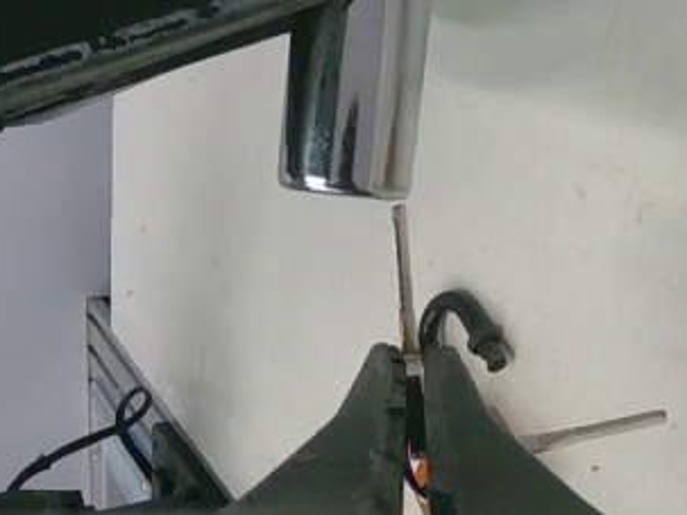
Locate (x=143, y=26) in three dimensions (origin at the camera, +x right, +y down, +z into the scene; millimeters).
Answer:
(-26, -31, 120)

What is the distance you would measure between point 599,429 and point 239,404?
27.1 cm

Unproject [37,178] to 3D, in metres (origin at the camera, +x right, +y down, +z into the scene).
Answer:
(-0.246, -0.064, 0.740)

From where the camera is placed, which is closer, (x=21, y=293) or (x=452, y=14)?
(x=452, y=14)

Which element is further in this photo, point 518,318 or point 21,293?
point 21,293

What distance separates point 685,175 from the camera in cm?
20.5

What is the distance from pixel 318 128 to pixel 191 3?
26mm

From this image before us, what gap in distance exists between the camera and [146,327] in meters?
0.623

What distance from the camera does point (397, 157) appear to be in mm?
137

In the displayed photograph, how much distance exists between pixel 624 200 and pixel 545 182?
0.103 feet

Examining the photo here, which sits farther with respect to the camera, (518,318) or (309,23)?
(518,318)

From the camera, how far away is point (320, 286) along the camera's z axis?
1.251ft

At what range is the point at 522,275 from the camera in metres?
0.261

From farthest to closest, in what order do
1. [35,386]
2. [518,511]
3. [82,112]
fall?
1. [35,386]
2. [82,112]
3. [518,511]

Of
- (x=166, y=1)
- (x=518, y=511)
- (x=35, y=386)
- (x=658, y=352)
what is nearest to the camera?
(x=518, y=511)

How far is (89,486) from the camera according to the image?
0.819 m

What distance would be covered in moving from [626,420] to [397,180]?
12.5 centimetres

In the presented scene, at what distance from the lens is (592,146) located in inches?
9.16

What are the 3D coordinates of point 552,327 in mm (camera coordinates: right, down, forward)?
(61, 20, 251)

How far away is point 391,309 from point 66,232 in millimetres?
503

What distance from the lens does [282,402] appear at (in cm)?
42.7

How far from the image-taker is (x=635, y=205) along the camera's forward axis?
220 mm

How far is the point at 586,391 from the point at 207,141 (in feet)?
0.997
